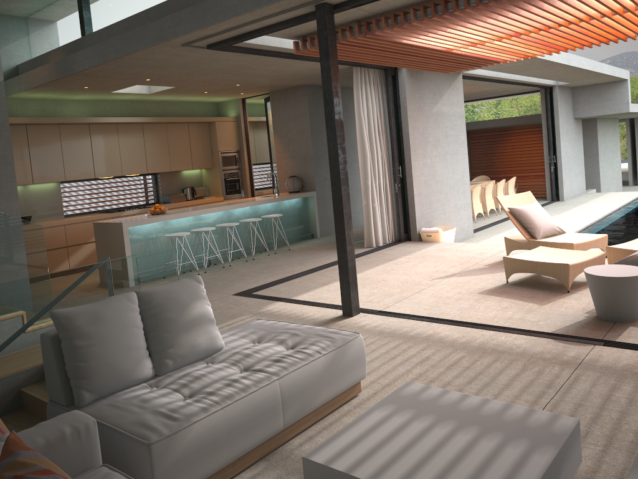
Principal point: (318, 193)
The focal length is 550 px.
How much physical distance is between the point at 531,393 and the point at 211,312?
2.02 m

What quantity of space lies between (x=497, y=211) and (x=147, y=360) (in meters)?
12.7

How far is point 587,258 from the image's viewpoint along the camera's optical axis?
5.65m

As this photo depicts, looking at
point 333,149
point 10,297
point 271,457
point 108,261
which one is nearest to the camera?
point 271,457

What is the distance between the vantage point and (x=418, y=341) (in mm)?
4419

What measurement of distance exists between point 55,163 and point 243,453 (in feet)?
25.3

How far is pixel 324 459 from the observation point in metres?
2.36

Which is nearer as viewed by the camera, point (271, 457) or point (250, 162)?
point (271, 457)

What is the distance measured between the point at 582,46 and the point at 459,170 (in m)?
3.33

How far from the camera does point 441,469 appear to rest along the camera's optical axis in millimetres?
2207

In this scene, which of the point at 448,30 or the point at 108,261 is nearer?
the point at 108,261

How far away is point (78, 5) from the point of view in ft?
25.7

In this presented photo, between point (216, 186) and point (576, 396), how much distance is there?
925cm

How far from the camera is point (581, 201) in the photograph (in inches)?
603

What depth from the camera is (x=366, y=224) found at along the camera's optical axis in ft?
29.6

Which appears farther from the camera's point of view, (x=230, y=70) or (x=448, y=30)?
(x=230, y=70)

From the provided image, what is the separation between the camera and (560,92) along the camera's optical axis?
15.6 metres

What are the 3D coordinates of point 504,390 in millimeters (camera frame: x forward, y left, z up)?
(3408, -1151, -1221)

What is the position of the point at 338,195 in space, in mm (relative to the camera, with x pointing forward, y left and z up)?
(5200, -179, -22)

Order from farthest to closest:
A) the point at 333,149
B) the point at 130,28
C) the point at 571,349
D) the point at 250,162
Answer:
the point at 250,162
the point at 130,28
the point at 333,149
the point at 571,349

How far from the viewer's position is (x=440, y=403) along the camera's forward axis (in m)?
2.77

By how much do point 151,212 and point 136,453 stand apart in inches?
243

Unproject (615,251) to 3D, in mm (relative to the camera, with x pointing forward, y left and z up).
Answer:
(6008, -3239, -637)
